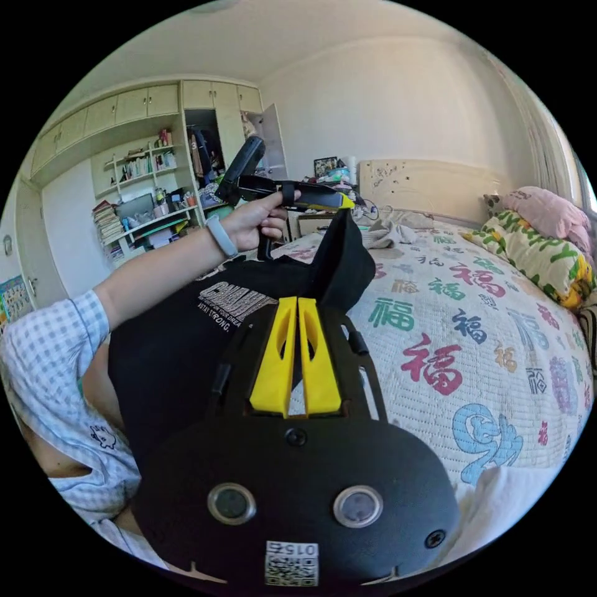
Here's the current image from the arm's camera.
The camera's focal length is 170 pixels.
Q: Depth to point 368,152, please. Report lengths in meters. Leave out the unit.
A: 1.41
Q: How far away from the viewer does point 263,283 sit (meters)? Leave out the unit.
A: 0.54
Q: Compute the depth of point 339,185 in camera coordinates. Report lengths in meters. Leave out the unit.
A: 1.37
Q: Estimate depth: point 170,339. Report lengths in meters. Leave out the unit.
A: 0.37
Q: Taking 1 meter as the threshold, is point 410,196 beyond it from the camera?
A: Yes.
Q: depth of point 423,193
Report lengths in meters. Leave out the unit.
A: 1.25
Q: So how far away from us is point 181,343 in this picture (meters)? Leave out the unit.
A: 0.35
